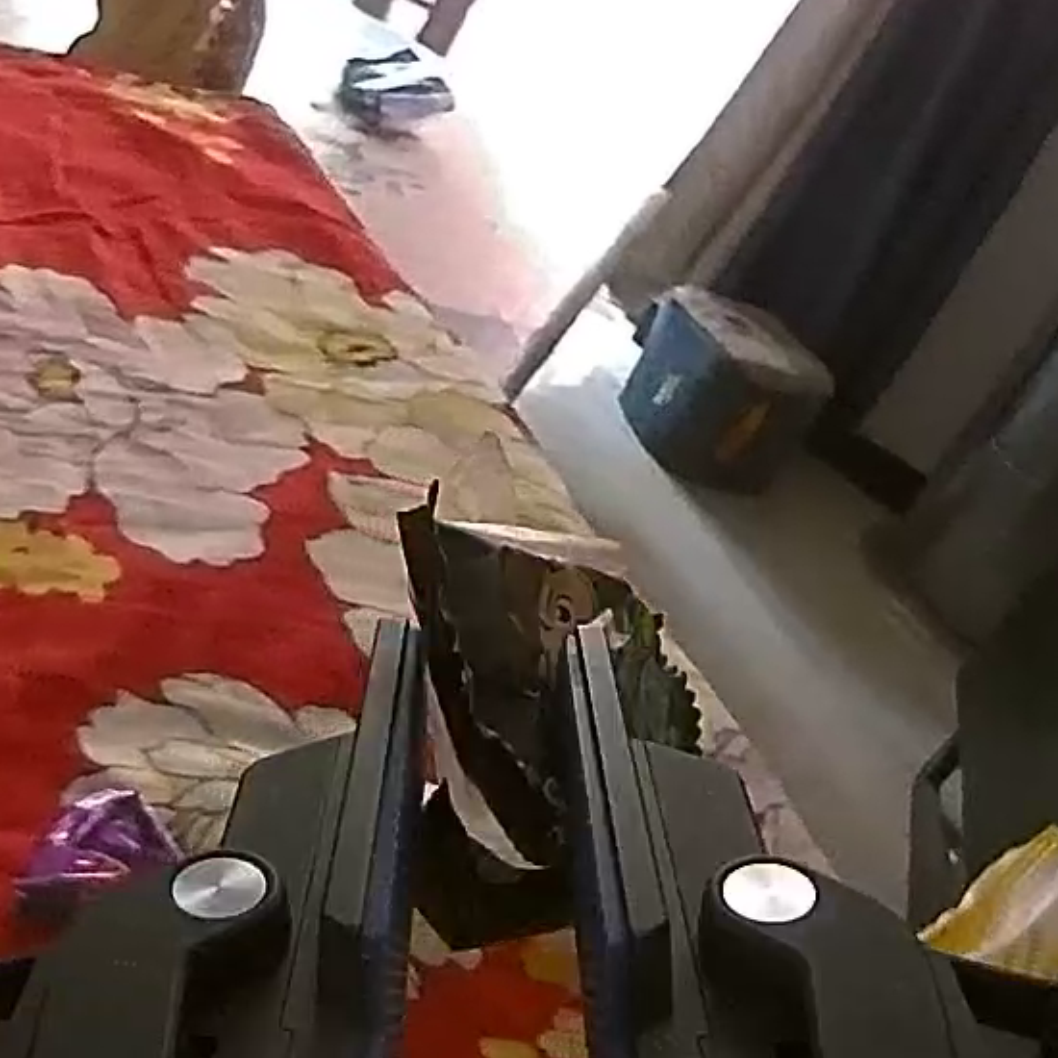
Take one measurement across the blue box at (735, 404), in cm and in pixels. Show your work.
Actual size ~ 33.1 cm
Endpoints: (639, 349), (803, 443)
Size in pixels = sqrt((803 - 639)**2 + (443 - 349)**2) = 189 px
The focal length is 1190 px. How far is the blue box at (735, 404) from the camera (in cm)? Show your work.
Distance = focal length * actual size / size in pixels = 1190 * 33.1 / 189 = 208.4 cm
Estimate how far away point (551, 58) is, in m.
2.83
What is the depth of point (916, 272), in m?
2.12
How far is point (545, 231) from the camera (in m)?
1.34
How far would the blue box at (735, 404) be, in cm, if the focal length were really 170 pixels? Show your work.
Distance = focal length * actual size / size in pixels = 170 * 33.1 / 189 = 29.8 cm
